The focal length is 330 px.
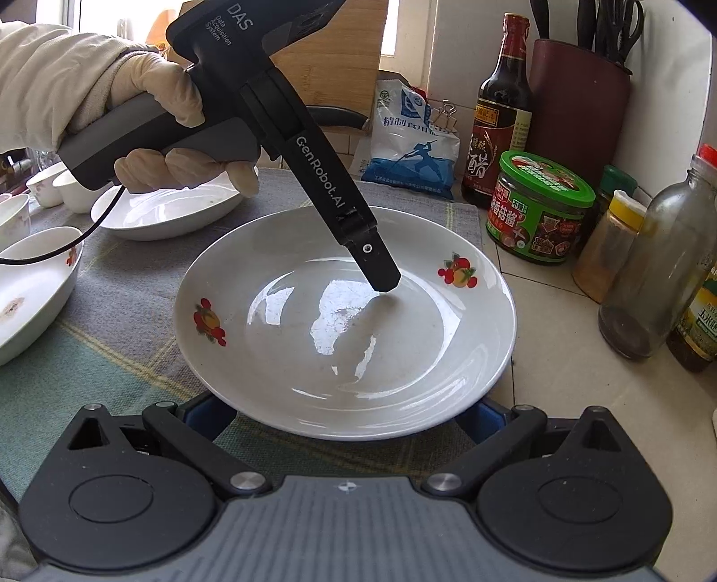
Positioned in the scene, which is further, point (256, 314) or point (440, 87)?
point (440, 87)

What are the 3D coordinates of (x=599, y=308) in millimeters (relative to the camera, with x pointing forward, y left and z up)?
(225, -215, -2)

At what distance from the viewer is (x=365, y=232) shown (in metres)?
0.142

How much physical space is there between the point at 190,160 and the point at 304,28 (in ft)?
0.309

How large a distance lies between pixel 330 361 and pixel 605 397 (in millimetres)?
183

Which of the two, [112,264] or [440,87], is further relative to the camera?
[440,87]

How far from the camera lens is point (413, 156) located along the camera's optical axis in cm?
35.1

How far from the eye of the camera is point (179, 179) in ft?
0.519

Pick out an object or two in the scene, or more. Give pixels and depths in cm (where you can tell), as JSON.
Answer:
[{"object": "deep plate", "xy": [32, 291]}, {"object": "checked grey mat", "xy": [112, 323], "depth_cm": 19.0}, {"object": "bare tiled counter", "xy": [567, 358], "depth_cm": 19.2}, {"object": "oval dish", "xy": [170, 215]}]

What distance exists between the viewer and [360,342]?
0.543 feet

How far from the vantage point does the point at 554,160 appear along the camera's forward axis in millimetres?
300

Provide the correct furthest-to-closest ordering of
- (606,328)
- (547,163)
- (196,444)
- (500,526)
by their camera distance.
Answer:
(547,163)
(606,328)
(196,444)
(500,526)

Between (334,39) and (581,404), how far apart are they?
1.597ft

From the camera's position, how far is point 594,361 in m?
0.190

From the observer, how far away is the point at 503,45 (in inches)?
9.85

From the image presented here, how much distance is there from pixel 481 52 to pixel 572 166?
0.202 metres

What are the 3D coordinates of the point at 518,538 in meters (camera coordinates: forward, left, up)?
(0.037, -0.026, -0.036)

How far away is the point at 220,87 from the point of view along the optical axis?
0.410ft
